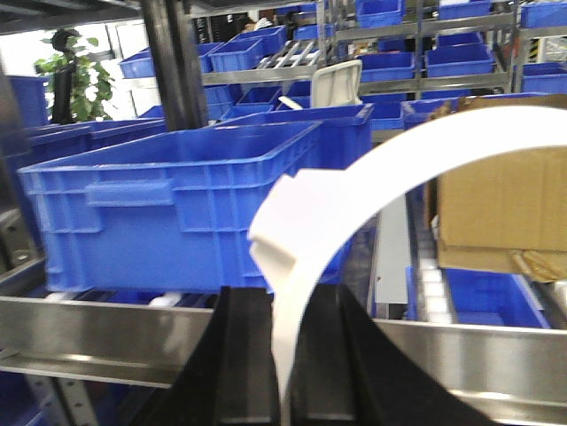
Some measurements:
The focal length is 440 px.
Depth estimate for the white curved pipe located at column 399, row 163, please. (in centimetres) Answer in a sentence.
From the viewpoint of this photo, the white curved pipe located at column 399, row 163 is 9.7 centimetres away.
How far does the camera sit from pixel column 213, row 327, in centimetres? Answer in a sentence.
The estimated depth of pixel column 213, row 327 from the camera is 9.7 centimetres.
